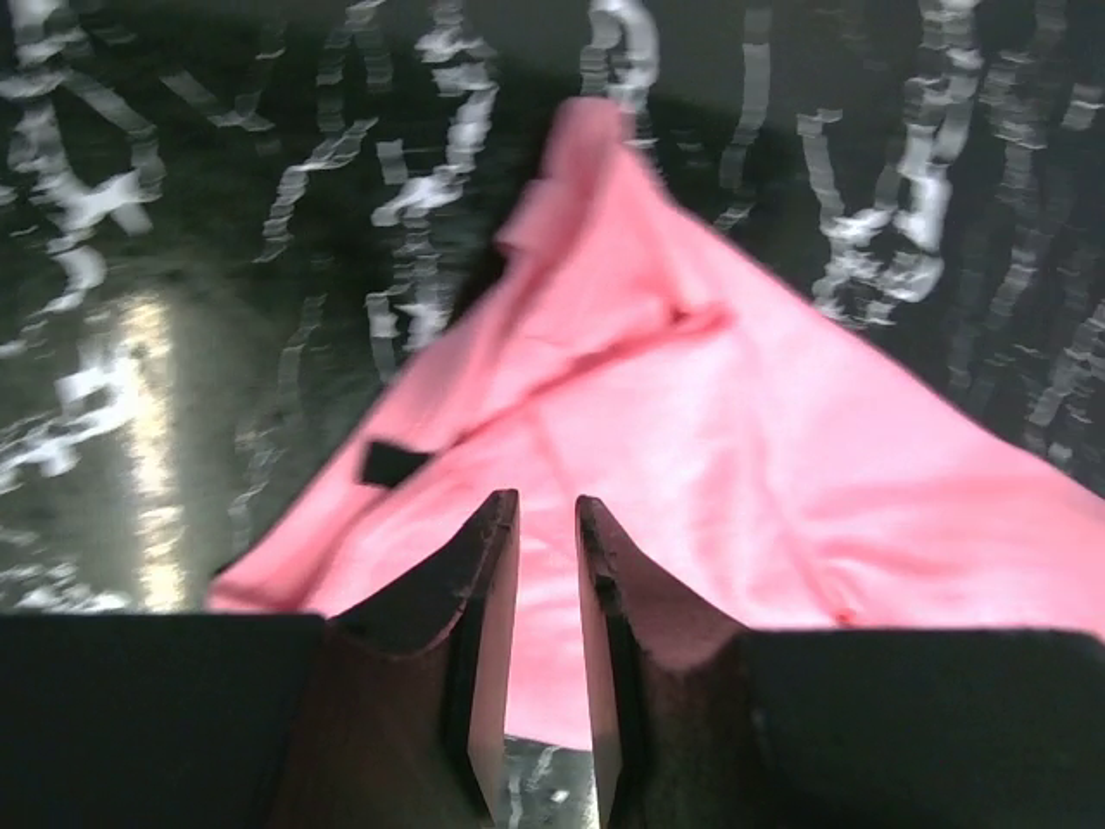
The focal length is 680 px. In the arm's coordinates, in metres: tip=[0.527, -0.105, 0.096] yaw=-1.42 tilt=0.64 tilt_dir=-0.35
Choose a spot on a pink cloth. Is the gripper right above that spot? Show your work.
Pink cloth: pixel (634, 370)
Going straight down, the gripper lands at: (470, 414)
Error right in the picture: about 0.056 m
Error up in the picture: about 0.011 m
Picture right, in the arm's axes = (cos(yaw), sin(yaw)) = (cos(-1.42), sin(-1.42)) = (0.150, -0.989)
Picture up, in the arm's axes = (-sin(yaw), cos(yaw)) = (0.989, 0.150)
Move = error right * picture right + error up * picture up = 0.056 * (0.150, -0.989) + 0.011 * (0.989, 0.150) = (0.019, -0.054) m
Goal = tip + move = (0.527, -0.105) + (0.019, -0.054) = (0.546, -0.159) m
Length of the move = sqrt(0.019^2 + (-0.054)^2) = 0.057 m
Lined up (within 0.02 m)? 0.057 >= 0.02, so no
